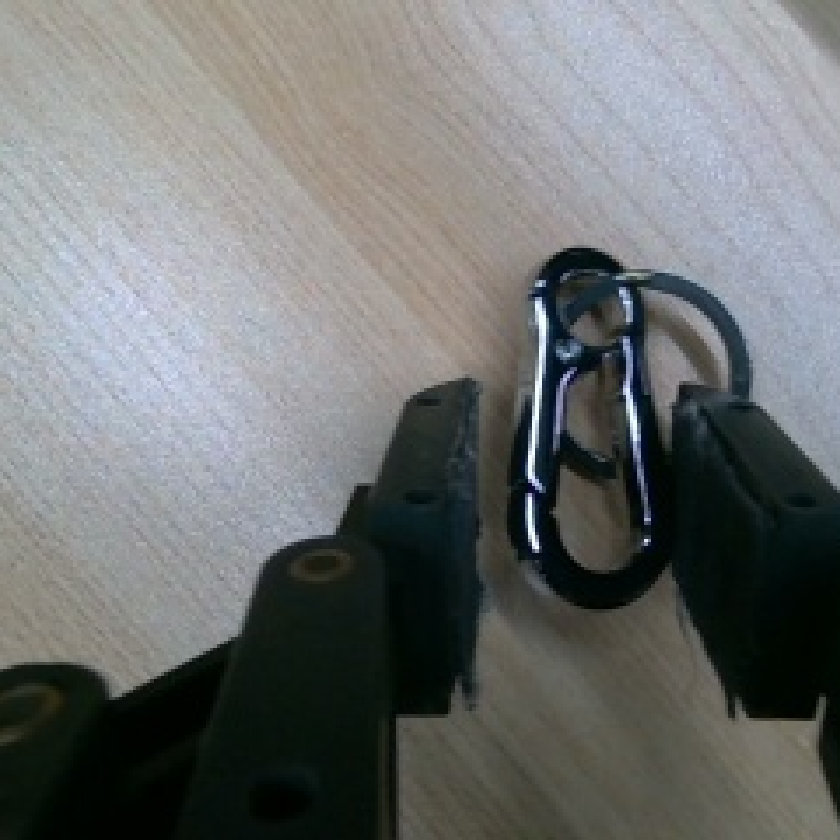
### Hey, how wide's the dark carabiner? Reply in plain English.
Something like 0.7 in.

### camera to the dark carabiner distance pls
Reply in plain English.
Maybe 3.6 in.

